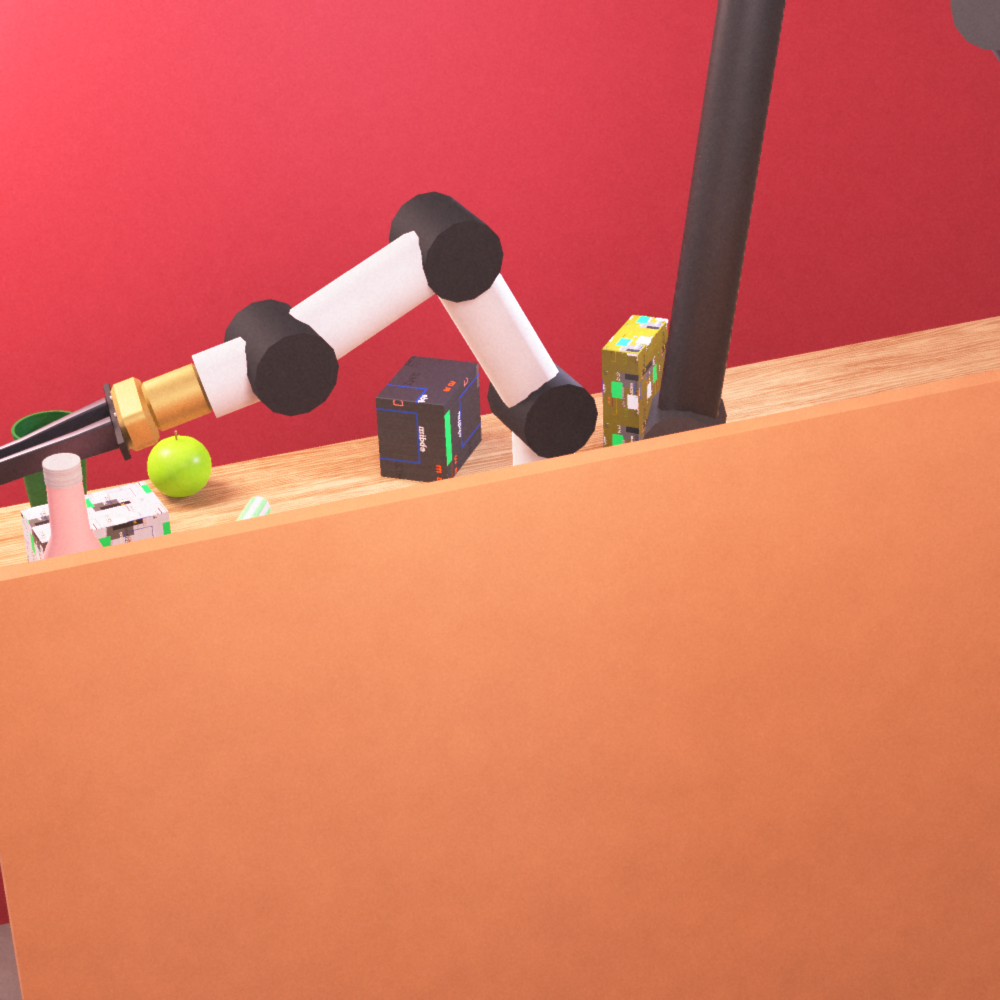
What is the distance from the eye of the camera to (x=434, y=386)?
100.53 inches

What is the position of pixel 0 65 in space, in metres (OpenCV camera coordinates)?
(-0.550, -0.478, 2.719)

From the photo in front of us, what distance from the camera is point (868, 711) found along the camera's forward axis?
2144 millimetres

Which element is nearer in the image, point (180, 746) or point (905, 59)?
point (180, 746)

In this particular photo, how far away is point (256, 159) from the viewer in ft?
9.417

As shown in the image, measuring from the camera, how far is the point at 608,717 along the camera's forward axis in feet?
6.721

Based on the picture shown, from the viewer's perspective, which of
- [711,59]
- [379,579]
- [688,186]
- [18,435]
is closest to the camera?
[379,579]

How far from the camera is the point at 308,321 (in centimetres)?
211.3

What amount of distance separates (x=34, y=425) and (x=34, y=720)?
26.55 inches

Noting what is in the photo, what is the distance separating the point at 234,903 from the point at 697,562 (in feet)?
1.530

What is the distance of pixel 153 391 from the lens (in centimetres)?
209.8

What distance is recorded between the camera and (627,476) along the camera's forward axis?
6.401ft

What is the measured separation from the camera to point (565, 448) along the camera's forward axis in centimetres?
229.8

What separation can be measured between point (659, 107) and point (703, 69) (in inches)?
2.79

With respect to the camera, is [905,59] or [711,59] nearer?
[711,59]

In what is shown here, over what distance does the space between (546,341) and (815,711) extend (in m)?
1.079

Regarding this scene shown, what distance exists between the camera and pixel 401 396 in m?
2.535

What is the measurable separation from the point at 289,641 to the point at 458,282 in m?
0.421

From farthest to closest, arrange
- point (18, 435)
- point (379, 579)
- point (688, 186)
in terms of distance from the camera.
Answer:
point (688, 186)
point (18, 435)
point (379, 579)

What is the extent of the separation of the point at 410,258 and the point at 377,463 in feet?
1.590

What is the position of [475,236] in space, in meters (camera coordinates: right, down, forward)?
(-0.021, -0.231, 2.163)

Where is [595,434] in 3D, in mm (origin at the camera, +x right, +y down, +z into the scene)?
(102, -70, 2649)
